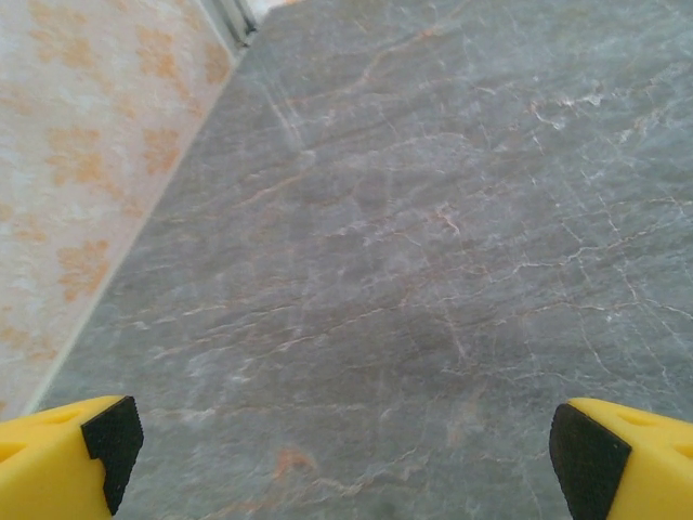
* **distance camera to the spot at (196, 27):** 18 inches
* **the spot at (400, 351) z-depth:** 8 inches
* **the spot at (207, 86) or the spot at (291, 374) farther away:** the spot at (207, 86)
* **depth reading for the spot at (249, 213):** 11 inches
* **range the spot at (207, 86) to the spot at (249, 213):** 11 inches
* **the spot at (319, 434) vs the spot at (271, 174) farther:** the spot at (271, 174)
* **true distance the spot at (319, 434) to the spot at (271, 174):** 7 inches
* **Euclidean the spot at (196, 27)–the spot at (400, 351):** 18 inches
